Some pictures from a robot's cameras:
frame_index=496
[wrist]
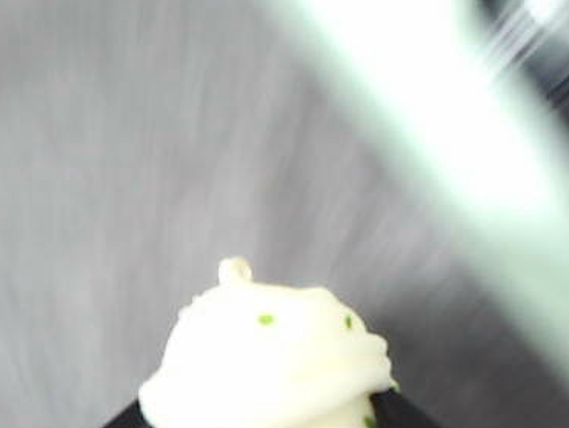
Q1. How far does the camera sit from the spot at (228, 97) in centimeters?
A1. 20 centimetres

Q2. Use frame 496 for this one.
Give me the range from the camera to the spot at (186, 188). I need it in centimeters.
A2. 20 centimetres

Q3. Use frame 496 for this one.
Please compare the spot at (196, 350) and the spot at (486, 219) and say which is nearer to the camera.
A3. the spot at (196, 350)

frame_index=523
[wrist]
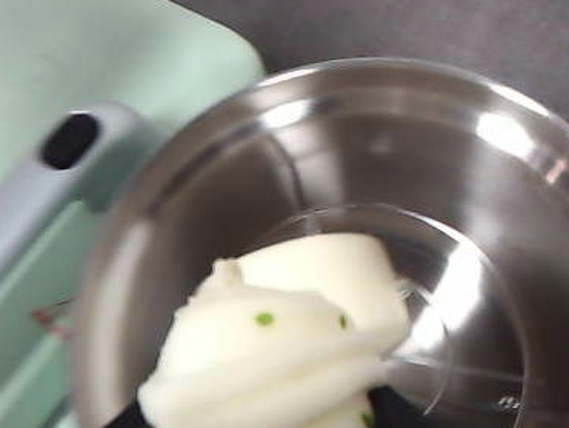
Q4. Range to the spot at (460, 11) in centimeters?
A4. 39 centimetres

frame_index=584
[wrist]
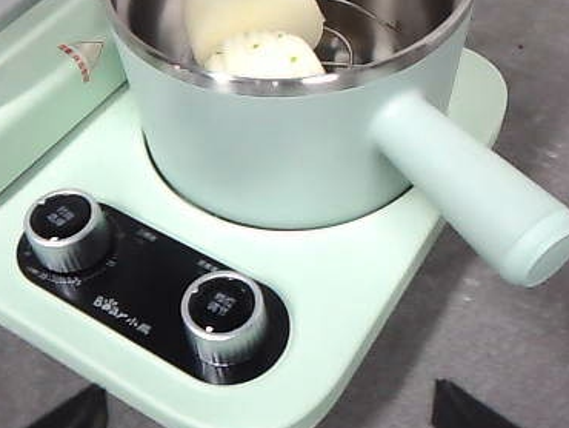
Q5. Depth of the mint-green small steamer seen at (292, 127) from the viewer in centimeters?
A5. 26 centimetres

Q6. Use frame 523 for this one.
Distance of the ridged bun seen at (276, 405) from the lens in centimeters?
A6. 10 centimetres

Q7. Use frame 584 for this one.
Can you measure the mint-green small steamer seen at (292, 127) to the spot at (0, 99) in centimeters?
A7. 15 centimetres

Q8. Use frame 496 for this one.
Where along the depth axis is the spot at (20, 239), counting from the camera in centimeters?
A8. 19 centimetres

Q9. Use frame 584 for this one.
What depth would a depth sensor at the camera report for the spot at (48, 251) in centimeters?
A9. 29 centimetres

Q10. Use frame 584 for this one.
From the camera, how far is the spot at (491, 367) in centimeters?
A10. 33 centimetres

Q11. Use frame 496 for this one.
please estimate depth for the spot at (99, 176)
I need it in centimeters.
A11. 20 centimetres

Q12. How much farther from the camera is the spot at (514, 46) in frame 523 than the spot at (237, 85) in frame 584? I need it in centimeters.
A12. 13 centimetres

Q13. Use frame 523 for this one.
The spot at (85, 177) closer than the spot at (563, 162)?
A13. no

